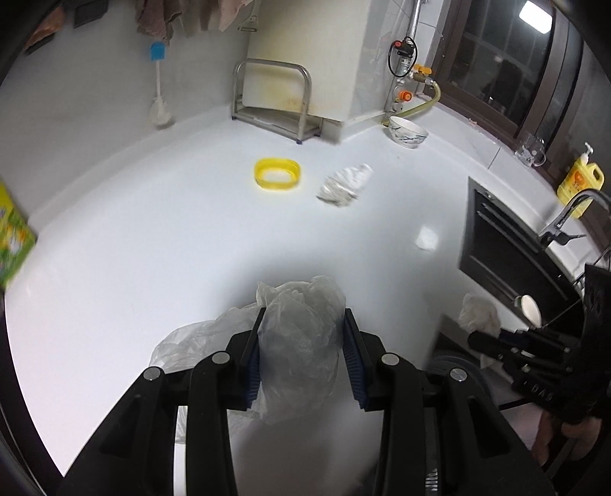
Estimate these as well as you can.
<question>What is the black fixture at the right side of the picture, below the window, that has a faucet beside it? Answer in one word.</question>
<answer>Sink</answer>
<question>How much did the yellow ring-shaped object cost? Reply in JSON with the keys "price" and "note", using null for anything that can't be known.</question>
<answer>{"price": null, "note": "The photo doesn't show what it cost, so I can't tell."}</answer>
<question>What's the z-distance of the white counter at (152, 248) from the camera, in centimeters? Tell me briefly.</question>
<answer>Somewhere near 24.8 centimetres.</answer>
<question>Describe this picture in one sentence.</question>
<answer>A black gripper holds a crumpled, translucent white plastic bag over a white kitchen counter, with a yellow ring-shaped object, a crumpled white item, a metal rack and a black sink nearby.</answer>
